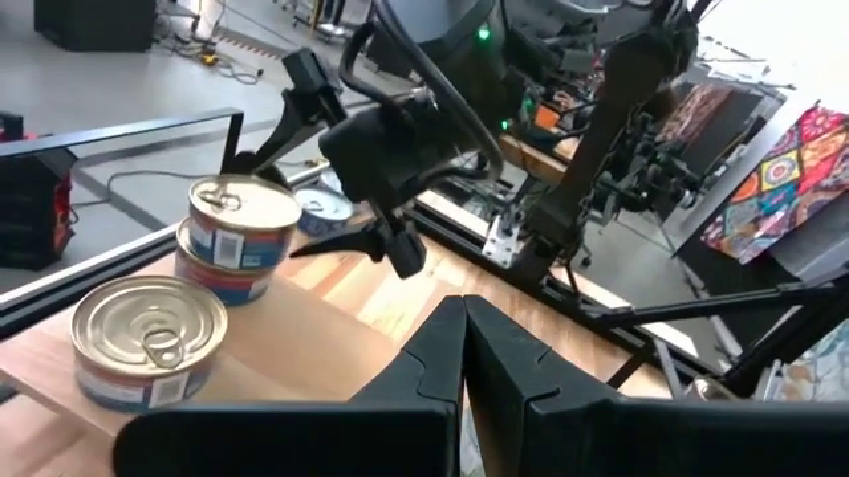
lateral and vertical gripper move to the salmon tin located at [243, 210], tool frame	0.158 m to the left / 0.037 m down
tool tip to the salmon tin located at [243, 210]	0.285 m
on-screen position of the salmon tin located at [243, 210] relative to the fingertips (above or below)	above
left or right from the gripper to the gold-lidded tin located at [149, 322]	left
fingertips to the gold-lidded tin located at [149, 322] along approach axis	0.145 m
